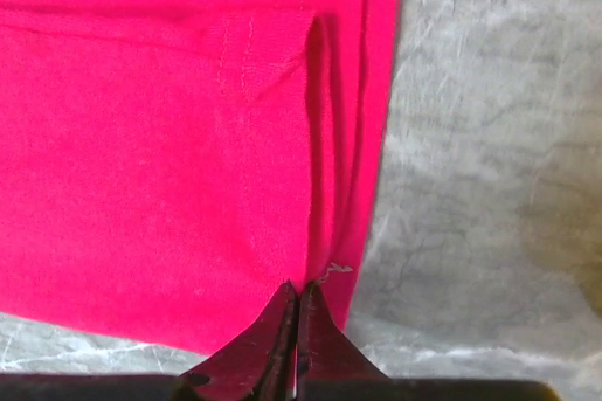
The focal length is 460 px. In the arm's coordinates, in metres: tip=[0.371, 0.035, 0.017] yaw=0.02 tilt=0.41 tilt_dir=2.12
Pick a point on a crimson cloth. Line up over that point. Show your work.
Crimson cloth: at (158, 129)
Going straight down, the gripper lands at: (302, 287)
Offset right in the image ≈ -0.042 m
Offset up in the image ≈ 0.052 m
Image right, in the arm's axes = (cos(yaw), sin(yaw)) = (cos(0.02), sin(0.02)) = (1.000, 0.020)
Image up, in the arm's axes = (-sin(yaw), cos(yaw)) = (-0.020, 1.000)
Move = offset right × image right + offset up × image up = -0.042 × (1.000, 0.020) + 0.052 × (-0.020, 1.000) = (-0.043, 0.051) m
New position = tip + move = (0.371, 0.035) + (-0.043, 0.051) = (0.328, 0.086) m
Distance to move = √((-0.043)² + 0.051²) = 0.067 m
Lined up before moving (within 0.02 m)? 0.067 ≥ 0.02, so no
